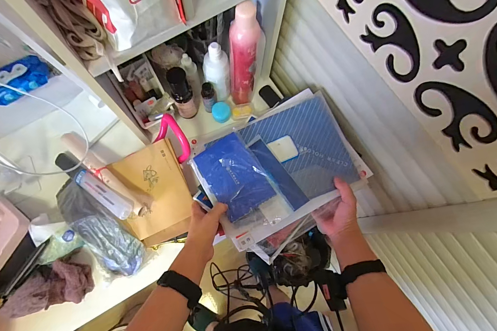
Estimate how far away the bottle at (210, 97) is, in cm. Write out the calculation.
Edge pixels: (203, 82), (211, 112)
Physical size ~ 7.7 cm
Size in pixels = sqrt((211 - 203)**2 + (112 - 82)**2) = 31 px
Focal length ~ 240 px
Distance from the camera = focal length * physical size / size in pixels = 240 * 7.7 / 31 = 59.6 cm
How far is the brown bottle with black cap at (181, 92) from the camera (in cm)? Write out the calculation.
Edge pixels: (173, 66), (190, 118)
Physical size ~ 13.0 cm
Size in pixels = sqrt((190 - 173)**2 + (118 - 66)**2) = 55 px
Distance from the camera = focal length * physical size / size in pixels = 240 * 13.0 / 55 = 56.7 cm
